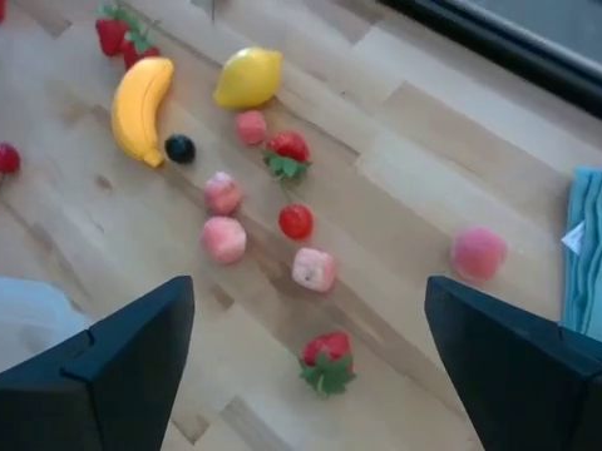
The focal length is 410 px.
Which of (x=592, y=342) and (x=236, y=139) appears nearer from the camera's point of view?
(x=592, y=342)

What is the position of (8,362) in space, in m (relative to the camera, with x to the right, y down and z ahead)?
(-0.218, 0.102, 0.293)

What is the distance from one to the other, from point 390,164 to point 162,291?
0.813 ft

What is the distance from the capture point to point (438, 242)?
0.290m

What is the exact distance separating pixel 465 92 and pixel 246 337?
9.85 inches

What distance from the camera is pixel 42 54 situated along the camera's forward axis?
38.7 centimetres

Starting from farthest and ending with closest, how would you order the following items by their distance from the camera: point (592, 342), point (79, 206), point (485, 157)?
point (79, 206) → point (485, 157) → point (592, 342)

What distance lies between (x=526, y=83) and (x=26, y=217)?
41.7 cm

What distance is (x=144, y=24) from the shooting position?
15.11 inches

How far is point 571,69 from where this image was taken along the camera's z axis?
305mm

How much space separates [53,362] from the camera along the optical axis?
0.060 meters

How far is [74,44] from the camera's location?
386 millimetres

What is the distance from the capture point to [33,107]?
367 mm

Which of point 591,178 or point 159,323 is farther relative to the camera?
point 591,178

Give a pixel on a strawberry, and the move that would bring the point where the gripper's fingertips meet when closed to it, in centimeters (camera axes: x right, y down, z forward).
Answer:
(325,358), offset (0.9, 6.2, 13.5)

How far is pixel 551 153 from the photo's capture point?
30.2 centimetres

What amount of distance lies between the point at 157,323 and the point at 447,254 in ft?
0.802

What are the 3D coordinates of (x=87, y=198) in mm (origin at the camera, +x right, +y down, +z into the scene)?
(-178, -22, 330)
